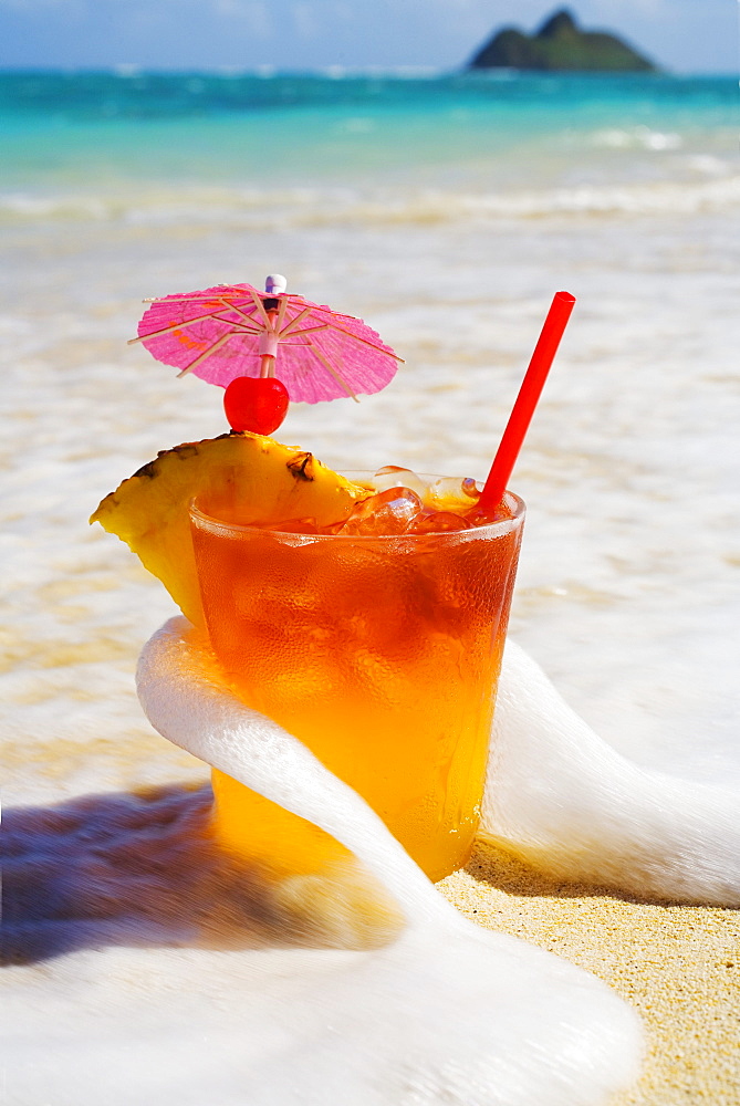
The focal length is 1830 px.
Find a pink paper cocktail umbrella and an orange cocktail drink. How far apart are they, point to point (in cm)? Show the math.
Pink paper cocktail umbrella: at (267, 341), depth ≈ 52.3 cm
Orange cocktail drink: at (364, 669), depth ≈ 49.5 cm
Offset across the image ≈ 9.6 cm
Depth offset = 52.3 - 49.5 = 2.8 cm
Distance = √(offset across the image² + depth offset²) = √(9.6² + 2.8²) = 10.0 cm
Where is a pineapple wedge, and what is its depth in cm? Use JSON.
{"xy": [222, 489], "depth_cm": 51.2}
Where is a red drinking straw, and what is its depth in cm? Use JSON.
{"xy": [527, 400], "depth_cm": 50.9}
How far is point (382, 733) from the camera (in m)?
0.501
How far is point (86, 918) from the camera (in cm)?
51.4
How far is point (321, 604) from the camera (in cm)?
49.1
